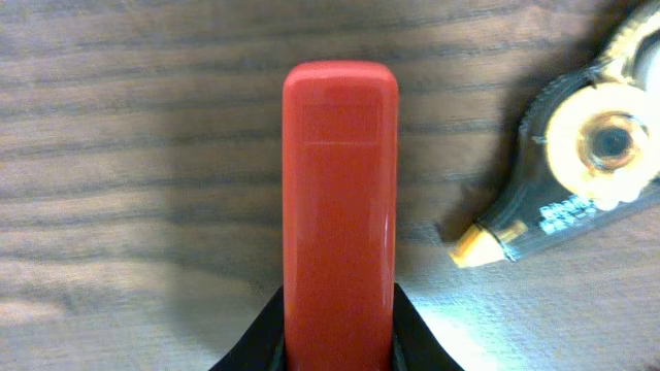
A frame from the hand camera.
The surface at (x=325, y=242) and the surface at (x=548, y=95): which of them is farther from the lens?
surface at (x=548, y=95)
I'd like to know which is nearer the camera: the surface at (x=298, y=212) or the surface at (x=558, y=56).
surface at (x=298, y=212)
is the surface at (x=300, y=49) closer than 5.3 centimeters to the camera
Reply YES or NO.
NO
What distance is the surface at (x=175, y=39) from the camera at in cm? Just the number.
9.5
What's the distance from my viewpoint to the surface at (x=458, y=132) in cm? Just the number.
9.5
Estimate how far the surface at (x=325, y=242) lies from the surface at (x=558, y=56) in the physical scene. In cm, please. Just the number.
8.5
